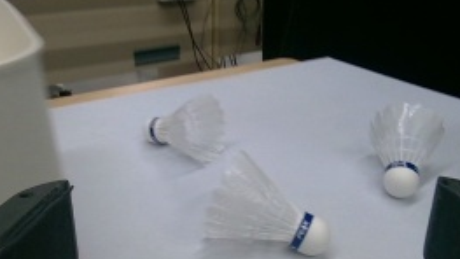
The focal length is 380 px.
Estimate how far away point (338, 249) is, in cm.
25.7
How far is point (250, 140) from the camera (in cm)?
39.8
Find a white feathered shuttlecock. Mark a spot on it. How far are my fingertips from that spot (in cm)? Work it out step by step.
Where the fingertips would meet: pixel (242, 196), depth: about 11.4 cm
White feathered shuttlecock: pixel (406, 126), depth: about 31.9 cm
Ahead = object depth - fingertip depth = 31.9 - 11.4 = 20.5 cm
Right of the fingertips: about 15.6 cm
Down from the fingertips: about -4.5 cm
Distance = sqrt(ahead^2 + right^2 + down^2) = sqrt(20.5^2 + 15.6^2 + (-4.5)^2) = 26.2 cm
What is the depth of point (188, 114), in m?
0.34
